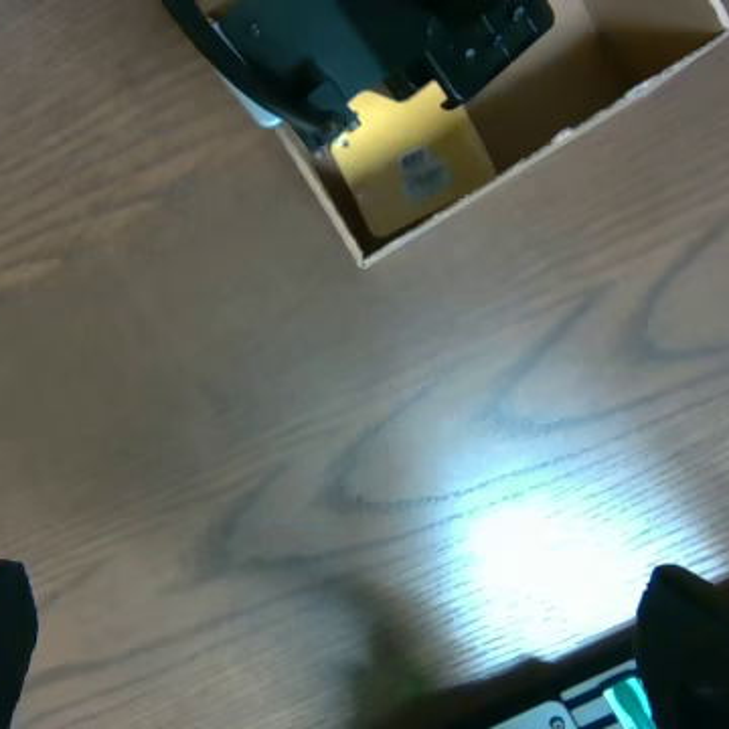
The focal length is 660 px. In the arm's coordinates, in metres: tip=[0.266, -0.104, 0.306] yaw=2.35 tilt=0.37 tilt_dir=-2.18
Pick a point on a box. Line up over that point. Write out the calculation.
Box: pixel (618, 43)
Going straight down, the gripper lands at: (364, 373)
Offset right in the picture: about 0.141 m
Offset up in the picture: about 0.190 m
Picture right, in the arm's axes = (cos(yaw), sin(yaw)) = (cos(2.35), sin(2.35)) = (-0.703, 0.711)
Picture up, in the arm's axes = (-sin(yaw), cos(yaw)) = (-0.711, -0.703)
Move = offset right * picture right + offset up * picture up = 0.141 * (-0.703, 0.711) + 0.190 * (-0.711, -0.703) = (-0.234, -0.033) m
New position = tip + move = (0.266, -0.104) + (-0.234, -0.033) = (0.032, -0.137) m
Distance to move = sqrt((-0.234)^2 + (-0.033)^2) = 0.236 m
Lined up to begin with (within 0.02 m)? 0.236 >= 0.02, so no
